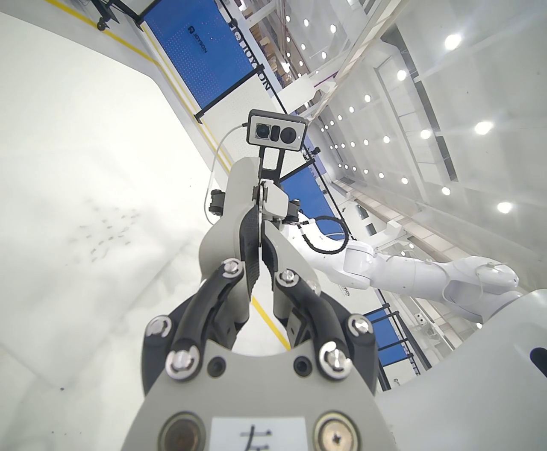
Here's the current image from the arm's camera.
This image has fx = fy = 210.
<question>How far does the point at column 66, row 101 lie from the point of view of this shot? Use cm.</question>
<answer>27.7 centimeters</answer>
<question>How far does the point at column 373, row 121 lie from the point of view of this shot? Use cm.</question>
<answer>508.6 centimeters</answer>
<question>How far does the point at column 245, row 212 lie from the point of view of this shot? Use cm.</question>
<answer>11.6 centimeters</answer>
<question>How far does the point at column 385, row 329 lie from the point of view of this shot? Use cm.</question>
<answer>260.6 centimeters</answer>
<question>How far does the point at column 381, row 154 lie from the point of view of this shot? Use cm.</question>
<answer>546.3 centimeters</answer>
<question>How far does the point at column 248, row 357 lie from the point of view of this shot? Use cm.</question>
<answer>6.1 centimeters</answer>
